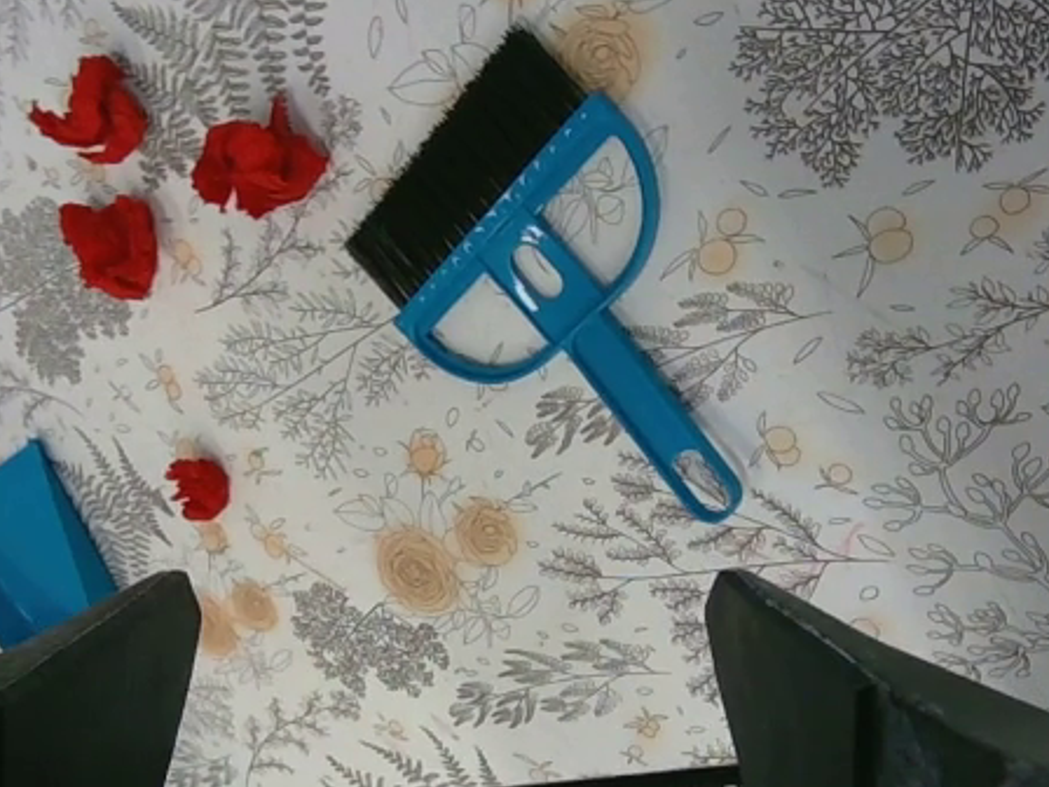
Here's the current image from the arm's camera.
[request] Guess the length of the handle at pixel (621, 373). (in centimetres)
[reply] I make the handle at pixel (621, 373) about 7.9 cm.
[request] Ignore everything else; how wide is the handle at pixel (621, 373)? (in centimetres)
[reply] My estimate is 2.0 cm.
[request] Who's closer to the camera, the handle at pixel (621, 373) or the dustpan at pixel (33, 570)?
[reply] I'd say the handle.
